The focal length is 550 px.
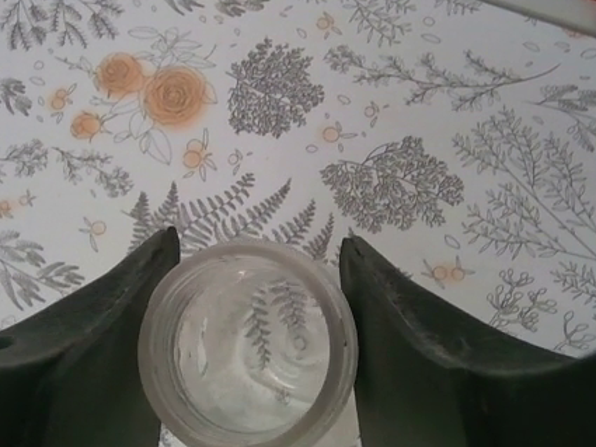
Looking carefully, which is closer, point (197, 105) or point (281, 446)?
point (281, 446)

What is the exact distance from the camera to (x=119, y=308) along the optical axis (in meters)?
0.092

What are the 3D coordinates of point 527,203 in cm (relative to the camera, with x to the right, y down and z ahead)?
(12.1, -1.1, 29.8)

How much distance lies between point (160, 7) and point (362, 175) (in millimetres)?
171

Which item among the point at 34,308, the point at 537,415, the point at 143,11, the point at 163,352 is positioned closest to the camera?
the point at 537,415

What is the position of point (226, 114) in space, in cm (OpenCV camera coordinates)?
(-4.3, -6.5, 32.2)

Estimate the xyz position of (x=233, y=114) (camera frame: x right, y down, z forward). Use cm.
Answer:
(-3.8, -6.5, 32.2)

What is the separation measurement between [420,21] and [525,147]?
0.315 feet

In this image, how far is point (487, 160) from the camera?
11.97 inches

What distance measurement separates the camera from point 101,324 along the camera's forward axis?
3.36 inches

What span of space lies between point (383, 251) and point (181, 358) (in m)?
0.194

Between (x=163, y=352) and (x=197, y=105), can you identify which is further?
(x=197, y=105)

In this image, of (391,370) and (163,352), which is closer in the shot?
(391,370)

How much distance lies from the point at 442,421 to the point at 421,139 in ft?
0.843

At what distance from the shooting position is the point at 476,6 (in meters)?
0.323

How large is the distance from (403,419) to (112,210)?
0.865 feet

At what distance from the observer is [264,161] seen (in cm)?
31.4

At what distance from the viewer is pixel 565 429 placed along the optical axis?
4.7cm

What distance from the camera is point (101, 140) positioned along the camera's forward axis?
32.5 centimetres

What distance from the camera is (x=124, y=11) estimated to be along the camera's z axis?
0.343m

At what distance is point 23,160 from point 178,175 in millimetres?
101

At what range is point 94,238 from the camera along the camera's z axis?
31.3 centimetres

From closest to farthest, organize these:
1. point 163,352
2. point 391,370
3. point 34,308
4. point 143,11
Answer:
point 391,370
point 163,352
point 34,308
point 143,11
